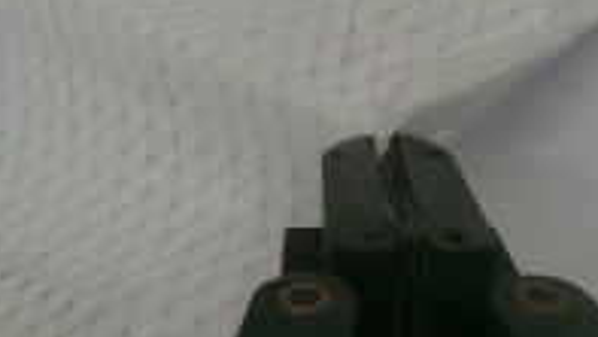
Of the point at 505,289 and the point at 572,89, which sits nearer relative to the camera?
the point at 505,289

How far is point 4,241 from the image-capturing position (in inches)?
5.14

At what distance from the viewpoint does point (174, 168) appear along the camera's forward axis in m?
0.130

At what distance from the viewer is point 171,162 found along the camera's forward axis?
0.131m

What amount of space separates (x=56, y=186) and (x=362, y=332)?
81mm

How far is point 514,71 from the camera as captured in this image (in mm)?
111

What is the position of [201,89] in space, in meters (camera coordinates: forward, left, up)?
(0.133, 0.019, 0.016)

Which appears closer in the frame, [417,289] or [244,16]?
[417,289]

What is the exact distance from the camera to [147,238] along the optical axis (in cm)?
12.3

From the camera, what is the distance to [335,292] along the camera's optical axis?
7.3cm

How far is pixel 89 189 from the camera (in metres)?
0.132

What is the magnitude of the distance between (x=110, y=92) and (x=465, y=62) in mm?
75

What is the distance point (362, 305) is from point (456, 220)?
1.6 centimetres

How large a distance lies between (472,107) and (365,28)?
2.8 centimetres

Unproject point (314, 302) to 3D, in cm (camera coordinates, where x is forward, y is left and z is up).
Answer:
(7.3, -0.2, -1.5)

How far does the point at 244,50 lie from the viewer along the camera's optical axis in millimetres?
132

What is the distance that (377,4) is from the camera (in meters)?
0.128

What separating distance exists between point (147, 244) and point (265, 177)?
0.025m

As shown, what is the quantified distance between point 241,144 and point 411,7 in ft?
0.136

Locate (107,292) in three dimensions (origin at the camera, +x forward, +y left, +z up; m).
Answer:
(0.117, 0.033, -0.022)
